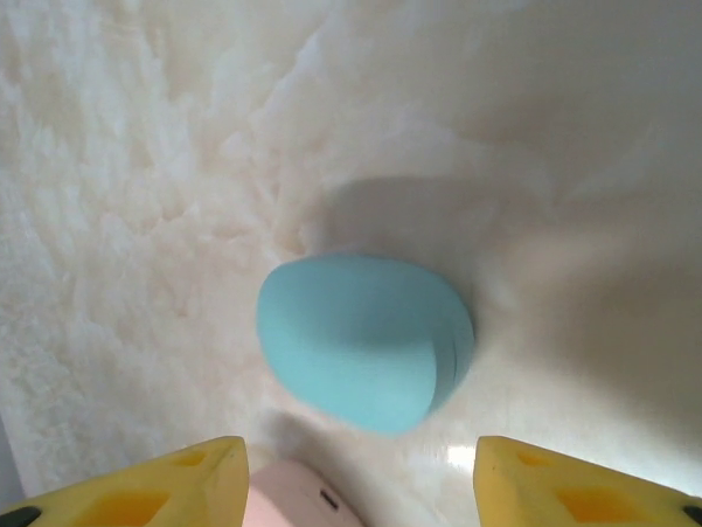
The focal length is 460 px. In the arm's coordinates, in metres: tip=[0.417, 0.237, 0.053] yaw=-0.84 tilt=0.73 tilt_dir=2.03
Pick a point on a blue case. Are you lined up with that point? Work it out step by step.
Blue case: pixel (365, 339)
Where the gripper would land if lowered straight down: (407, 424)
Offset right in the image ≈ -0.012 m
Offset up in the image ≈ 0.018 m
Image right, in the arm's axes = (cos(yaw), sin(yaw)) = (cos(-0.84), sin(-0.84)) = (0.667, -0.745)
Image up, in the arm's axes = (-sin(yaw), cos(yaw)) = (0.745, 0.667)
Move = offset right × image right + offset up × image up = -0.012 × (0.667, -0.745) + 0.018 × (0.745, 0.667) = (0.005, 0.021) m
New position = tip + move = (0.417, 0.237) + (0.005, 0.021) = (0.422, 0.258) m
Length of the move = √(0.005² + 0.021²) = 0.022 m
Lined up (within 0.02 m)? 0.022 ≥ 0.02, so no
